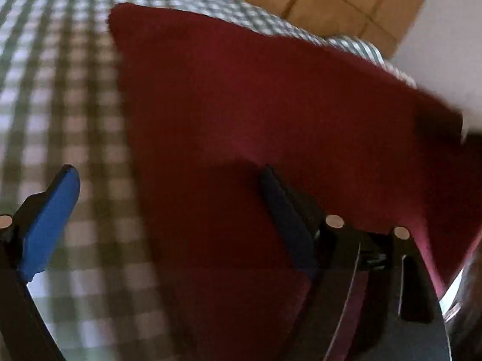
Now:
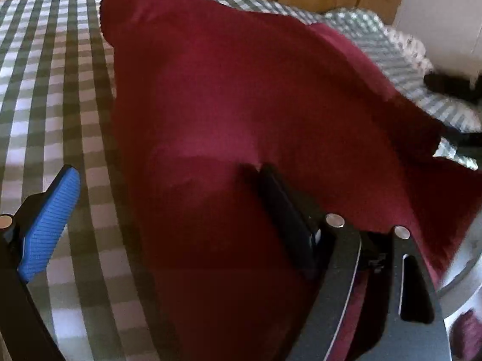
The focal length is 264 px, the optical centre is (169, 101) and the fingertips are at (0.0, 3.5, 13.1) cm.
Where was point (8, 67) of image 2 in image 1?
[23, 51]
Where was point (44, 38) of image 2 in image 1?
[62, 23]
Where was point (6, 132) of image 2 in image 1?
[21, 126]
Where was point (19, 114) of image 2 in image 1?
[34, 106]
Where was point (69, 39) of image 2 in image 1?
[87, 29]
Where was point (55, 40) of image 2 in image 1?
[72, 28]
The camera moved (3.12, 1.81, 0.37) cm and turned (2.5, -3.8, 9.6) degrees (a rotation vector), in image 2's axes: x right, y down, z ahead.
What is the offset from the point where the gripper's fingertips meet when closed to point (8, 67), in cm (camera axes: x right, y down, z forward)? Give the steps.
In image 1: (23, 51)
Lens distortion: too large to triangulate
Estimated depth ~ 22.7 cm
Right of the camera ~ -16.1 cm
Down from the camera ~ -3.4 cm
Offset = (right, down, depth) - fingertips = (-16.1, -3.4, 22.7) - (0.0, 3.5, 13.1) = (-16.1, -6.9, 9.6) cm
Is that point where the fingertips would close? no
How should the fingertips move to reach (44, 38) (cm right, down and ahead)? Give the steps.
In image 1: (62, 23)
Lens distortion: too large to triangulate
Estimated depth ~ 28.0 cm
Right of the camera ~ -14.8 cm
Down from the camera ~ -7.5 cm
Offset = (right, down, depth) - fingertips = (-14.8, -7.5, 28.0) - (0.0, 3.5, 13.1) = (-14.8, -11.0, 14.9) cm
Is that point where the fingertips would close? no
